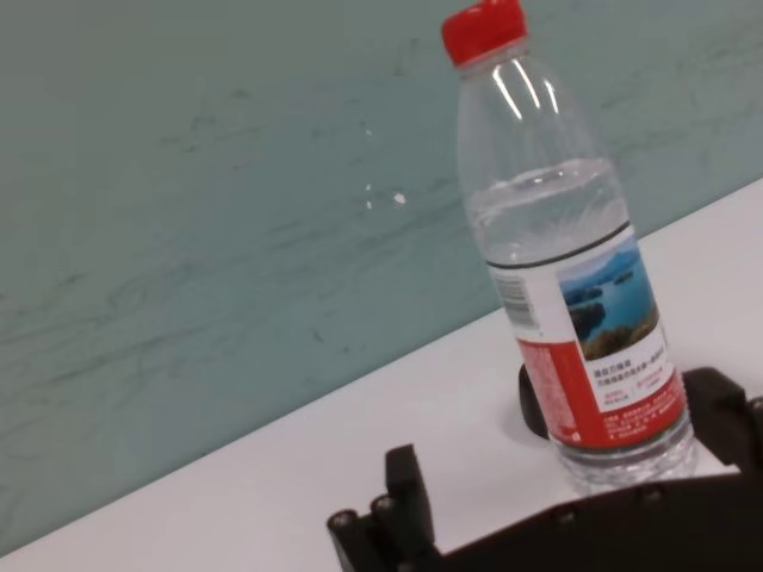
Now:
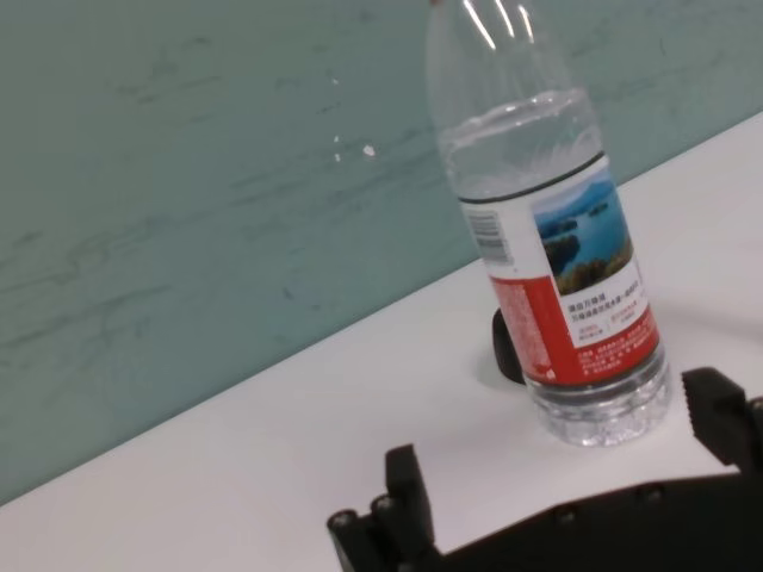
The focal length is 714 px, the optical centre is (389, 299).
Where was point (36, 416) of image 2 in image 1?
[70, 454]
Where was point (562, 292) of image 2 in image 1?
[587, 357]
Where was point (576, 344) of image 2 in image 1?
[601, 409]
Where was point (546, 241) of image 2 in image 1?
[572, 307]
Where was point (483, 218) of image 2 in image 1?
[510, 283]
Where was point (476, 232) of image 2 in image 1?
[503, 295]
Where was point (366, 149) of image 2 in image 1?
[397, 197]
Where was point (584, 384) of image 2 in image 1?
[611, 448]
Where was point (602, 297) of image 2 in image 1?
[628, 363]
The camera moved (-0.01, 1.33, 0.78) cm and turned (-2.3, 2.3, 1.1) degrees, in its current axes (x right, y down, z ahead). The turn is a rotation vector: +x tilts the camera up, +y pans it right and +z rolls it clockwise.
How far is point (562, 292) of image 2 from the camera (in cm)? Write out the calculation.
Match in image 1: (587, 357)
Lens distortion: small
With the camera's turn undone = (587, 357) rotated by (2.3, -2.3, -1.1) degrees = (557, 324)
Shift in y = 324 - 292 = 32 px
Pixels from centre = 324 - 299 = 25 px
Depth = (focal length · move down - pixels from centre · move ahead) / shift = (714 · 1.33 - 25 · 0.78) / 32 = (949.62 - 19.5) / 32 = 930.12 / 32 = 29.1 cm
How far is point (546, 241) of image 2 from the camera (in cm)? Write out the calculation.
Match in image 1: (572, 307)
Lens distortion: small
With the camera's turn undone = (572, 307) rotated by (2.3, -2.3, -1.1) degrees = (542, 275)
Shift in y = 275 - 241 = 34 px
Pixels from centre = 275 - 299 = -24 px
Depth = (focal length · move down - pixels from centre · move ahead) / shift = (714 · 1.33 - (-24) · 0.78) / 34 = (949.62 - (-18.72)) / 34 = 968.34 / 34 = 28.5 cm
